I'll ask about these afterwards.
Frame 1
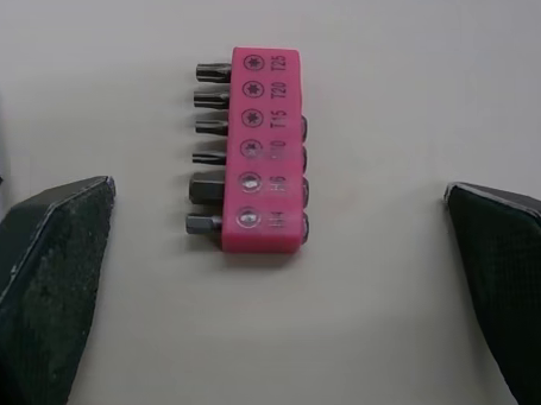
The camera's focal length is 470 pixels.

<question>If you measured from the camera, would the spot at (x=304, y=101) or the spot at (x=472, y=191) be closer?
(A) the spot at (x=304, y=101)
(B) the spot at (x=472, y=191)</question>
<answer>B</answer>
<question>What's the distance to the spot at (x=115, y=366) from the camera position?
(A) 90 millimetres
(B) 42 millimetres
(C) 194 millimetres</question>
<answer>A</answer>
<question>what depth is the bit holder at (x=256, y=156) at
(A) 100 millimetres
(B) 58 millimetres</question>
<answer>A</answer>
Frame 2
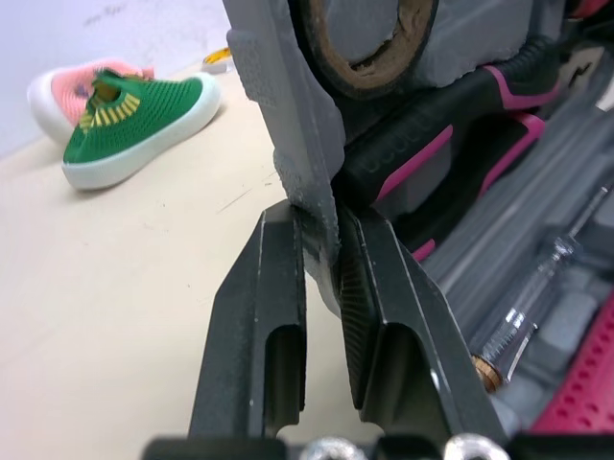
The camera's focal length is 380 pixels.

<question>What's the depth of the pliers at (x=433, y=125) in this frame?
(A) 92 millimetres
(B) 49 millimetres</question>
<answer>A</answer>
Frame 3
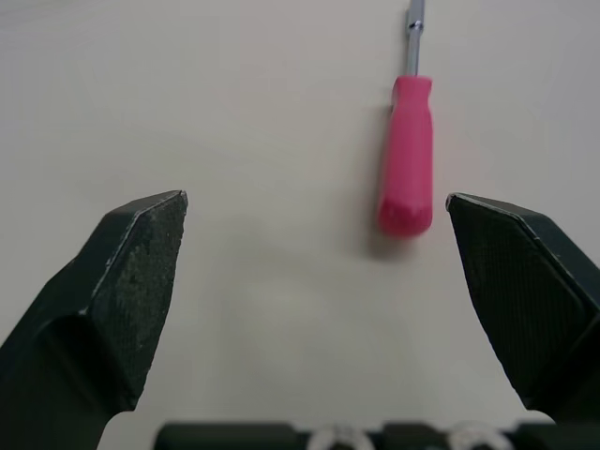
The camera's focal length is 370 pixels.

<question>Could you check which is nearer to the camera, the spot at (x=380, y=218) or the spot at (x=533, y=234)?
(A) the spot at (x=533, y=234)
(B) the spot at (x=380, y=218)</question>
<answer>A</answer>
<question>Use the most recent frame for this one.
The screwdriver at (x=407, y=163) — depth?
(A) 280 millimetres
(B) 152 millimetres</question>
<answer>B</answer>
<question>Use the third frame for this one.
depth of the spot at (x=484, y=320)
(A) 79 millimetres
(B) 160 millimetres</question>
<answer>A</answer>
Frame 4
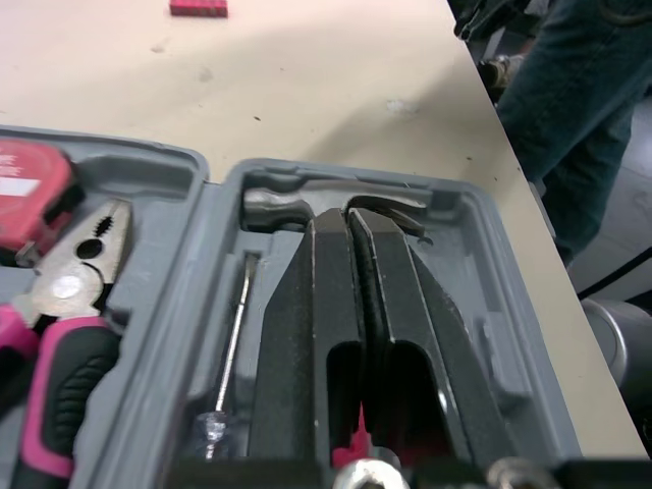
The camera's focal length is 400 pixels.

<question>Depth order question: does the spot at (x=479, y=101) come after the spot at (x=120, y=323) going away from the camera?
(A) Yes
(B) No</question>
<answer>A</answer>
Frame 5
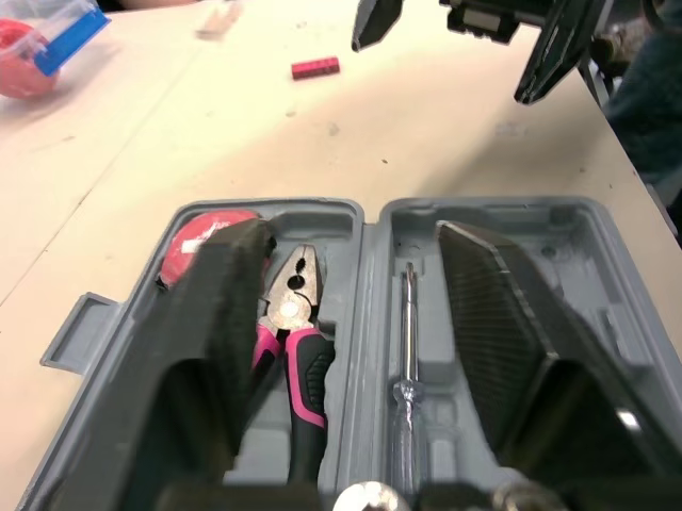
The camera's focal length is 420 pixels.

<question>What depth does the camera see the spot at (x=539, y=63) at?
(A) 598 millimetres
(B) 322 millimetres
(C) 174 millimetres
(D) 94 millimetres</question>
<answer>C</answer>
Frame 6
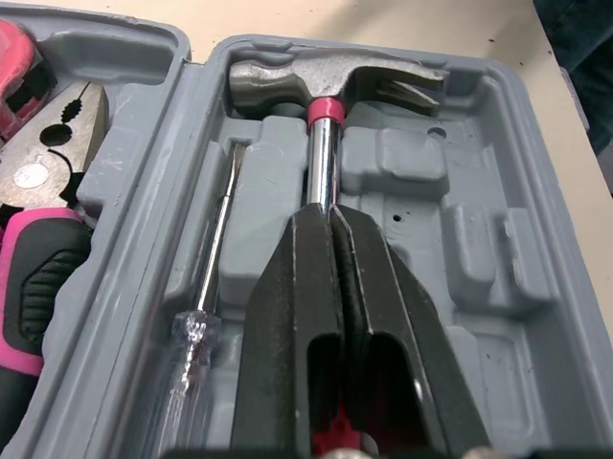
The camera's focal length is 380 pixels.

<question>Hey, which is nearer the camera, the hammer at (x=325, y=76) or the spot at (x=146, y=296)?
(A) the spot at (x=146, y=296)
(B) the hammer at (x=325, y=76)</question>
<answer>A</answer>
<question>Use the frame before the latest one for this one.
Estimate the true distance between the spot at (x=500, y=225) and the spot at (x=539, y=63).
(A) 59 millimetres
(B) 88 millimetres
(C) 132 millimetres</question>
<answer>B</answer>
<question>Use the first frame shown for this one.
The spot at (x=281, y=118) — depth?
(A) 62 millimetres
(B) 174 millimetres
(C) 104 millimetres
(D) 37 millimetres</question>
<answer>C</answer>
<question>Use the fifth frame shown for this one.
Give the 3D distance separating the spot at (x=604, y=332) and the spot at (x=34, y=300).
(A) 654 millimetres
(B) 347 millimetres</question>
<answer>B</answer>
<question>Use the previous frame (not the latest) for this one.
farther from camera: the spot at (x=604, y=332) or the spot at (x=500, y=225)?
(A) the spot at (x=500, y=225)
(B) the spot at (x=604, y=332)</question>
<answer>A</answer>
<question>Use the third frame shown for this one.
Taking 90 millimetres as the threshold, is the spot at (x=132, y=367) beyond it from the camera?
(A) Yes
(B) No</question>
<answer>B</answer>
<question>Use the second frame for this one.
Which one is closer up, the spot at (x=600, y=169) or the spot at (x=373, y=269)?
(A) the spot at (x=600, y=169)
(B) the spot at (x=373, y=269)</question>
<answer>B</answer>
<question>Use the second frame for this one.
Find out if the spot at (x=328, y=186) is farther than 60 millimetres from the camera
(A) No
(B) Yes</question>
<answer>B</answer>
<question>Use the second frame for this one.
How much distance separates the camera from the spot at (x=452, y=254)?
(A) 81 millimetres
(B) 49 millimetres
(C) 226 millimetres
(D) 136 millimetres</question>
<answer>D</answer>
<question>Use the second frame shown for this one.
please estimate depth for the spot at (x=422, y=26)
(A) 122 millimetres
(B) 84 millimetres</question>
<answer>B</answer>
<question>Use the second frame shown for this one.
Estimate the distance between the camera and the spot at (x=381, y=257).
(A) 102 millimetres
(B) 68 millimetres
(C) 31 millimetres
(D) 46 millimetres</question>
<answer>B</answer>
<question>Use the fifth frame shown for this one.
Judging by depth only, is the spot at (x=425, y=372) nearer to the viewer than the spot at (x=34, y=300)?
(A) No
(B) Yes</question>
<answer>B</answer>
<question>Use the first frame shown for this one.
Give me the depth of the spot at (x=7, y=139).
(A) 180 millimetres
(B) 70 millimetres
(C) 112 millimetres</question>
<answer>C</answer>
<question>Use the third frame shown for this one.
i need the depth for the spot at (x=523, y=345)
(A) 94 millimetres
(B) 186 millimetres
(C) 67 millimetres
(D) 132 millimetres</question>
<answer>C</answer>
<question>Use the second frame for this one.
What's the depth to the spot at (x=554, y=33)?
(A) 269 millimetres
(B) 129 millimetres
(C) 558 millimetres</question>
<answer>B</answer>
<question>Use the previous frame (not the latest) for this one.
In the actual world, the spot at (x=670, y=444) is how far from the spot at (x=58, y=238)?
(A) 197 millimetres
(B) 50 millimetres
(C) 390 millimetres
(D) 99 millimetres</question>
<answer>C</answer>
